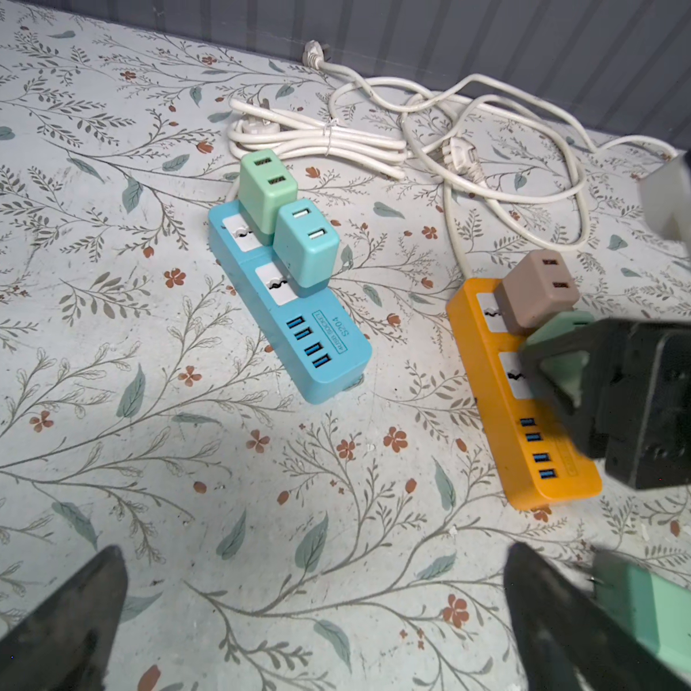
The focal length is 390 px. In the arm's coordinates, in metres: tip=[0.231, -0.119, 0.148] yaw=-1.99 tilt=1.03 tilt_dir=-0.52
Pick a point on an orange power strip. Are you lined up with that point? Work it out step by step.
Orange power strip: pixel (546, 473)
Spot straight below the gripper: (267, 590)
Offset right in the image ≈ 0.168 m
Offset up in the image ≈ 0.057 m
Image right, in the arm's axes = (cos(yaw), sin(yaw)) = (cos(-1.99), sin(-1.99)) = (-0.407, -0.913)
Image up, in the arm's axes = (-sin(yaw), cos(yaw)) = (0.913, -0.407)
Move = offset right × image right + offset up × image up = 0.168 × (-0.407, -0.913) + 0.057 × (0.913, -0.407) = (-0.016, -0.177) m
Goal = tip + move = (0.231, -0.119) + (-0.016, -0.177) = (0.215, -0.296) m
Length of the move = √((-0.016)² + (-0.177)²) = 0.178 m
Lined up (within 0.02 m)? 0.178 ≥ 0.02, so no
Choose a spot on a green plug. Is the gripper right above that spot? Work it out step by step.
Green plug: pixel (265, 188)
Spot straight below the gripper: (267, 590)
Offset right in the image ≈ -0.019 m
Offset up in the image ≈ 0.206 m
Image right, in the arm's axes = (cos(yaw), sin(yaw)) = (cos(-1.99), sin(-1.99)) = (-0.407, -0.913)
Image up, in the arm's axes = (-sin(yaw), cos(yaw)) = (0.913, -0.407)
Move = offset right × image right + offset up × image up = -0.019 × (-0.407, -0.913) + 0.206 × (0.913, -0.407) = (0.196, -0.066) m
Goal = tip + move = (0.231, -0.119) + (0.196, -0.066) = (0.427, -0.185) m
Length of the move = √(0.196² + (-0.066)²) = 0.207 m
Lined up (within 0.02 m)? 0.207 ≥ 0.02, so no
